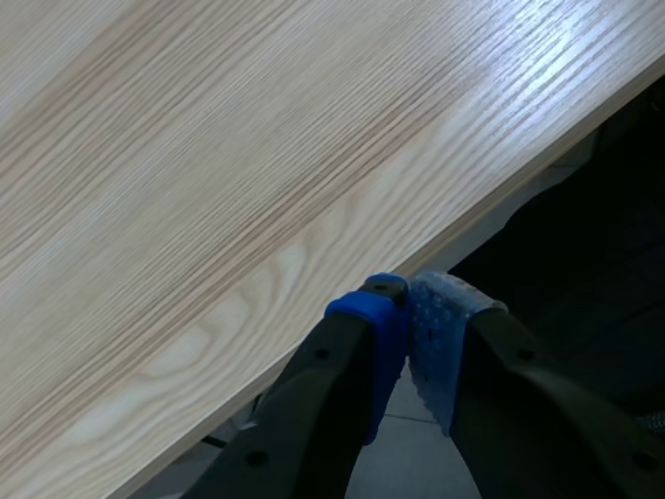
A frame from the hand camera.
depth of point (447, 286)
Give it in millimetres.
Around 112 millimetres.
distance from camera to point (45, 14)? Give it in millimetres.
That's 310 millimetres.
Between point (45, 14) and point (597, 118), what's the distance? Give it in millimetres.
I'd say 293 millimetres.
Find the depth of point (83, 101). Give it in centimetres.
Somewhere near 27.9 centimetres.
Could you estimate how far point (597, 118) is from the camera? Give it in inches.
Roughly 7.1 inches from the viewpoint.
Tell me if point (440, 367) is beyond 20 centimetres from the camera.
no
